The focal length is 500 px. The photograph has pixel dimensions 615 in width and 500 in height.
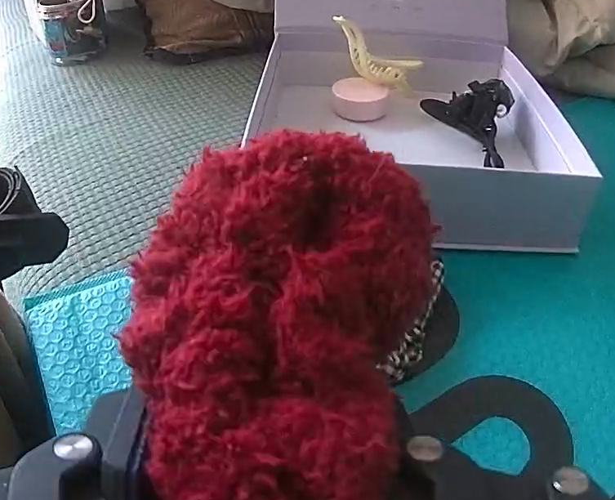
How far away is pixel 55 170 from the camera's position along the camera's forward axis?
1.223 feet

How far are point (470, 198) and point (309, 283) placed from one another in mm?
219

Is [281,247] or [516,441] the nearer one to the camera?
[281,247]

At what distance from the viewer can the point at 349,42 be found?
1.319ft

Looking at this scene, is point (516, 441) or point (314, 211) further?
point (516, 441)

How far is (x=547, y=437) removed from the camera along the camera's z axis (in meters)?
0.224

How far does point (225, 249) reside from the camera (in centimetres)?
9.7

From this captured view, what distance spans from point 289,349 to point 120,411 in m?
0.036

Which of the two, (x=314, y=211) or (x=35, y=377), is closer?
(x=314, y=211)

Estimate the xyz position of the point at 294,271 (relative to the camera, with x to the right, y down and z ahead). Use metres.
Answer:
(-0.002, 0.004, 0.095)

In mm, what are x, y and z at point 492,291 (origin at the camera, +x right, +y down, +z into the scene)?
(113, 26, 291)

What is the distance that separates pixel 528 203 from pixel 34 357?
0.984 ft

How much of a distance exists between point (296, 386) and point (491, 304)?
22.9 cm

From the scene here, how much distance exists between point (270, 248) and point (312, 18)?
1.311ft

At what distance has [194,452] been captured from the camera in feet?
0.252

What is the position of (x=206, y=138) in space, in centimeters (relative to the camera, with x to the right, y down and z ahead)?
(-8.4, -9.3, 40.6)

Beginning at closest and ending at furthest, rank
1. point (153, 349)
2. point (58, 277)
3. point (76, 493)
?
point (76, 493)
point (153, 349)
point (58, 277)

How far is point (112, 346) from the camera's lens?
9.95 inches

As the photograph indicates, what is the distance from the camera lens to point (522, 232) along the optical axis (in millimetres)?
299

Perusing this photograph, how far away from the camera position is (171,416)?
3.21 inches

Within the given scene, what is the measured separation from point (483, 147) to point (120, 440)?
0.364 metres

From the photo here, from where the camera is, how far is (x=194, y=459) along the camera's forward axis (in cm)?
7.6

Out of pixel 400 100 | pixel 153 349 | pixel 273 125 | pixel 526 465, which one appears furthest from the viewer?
pixel 400 100
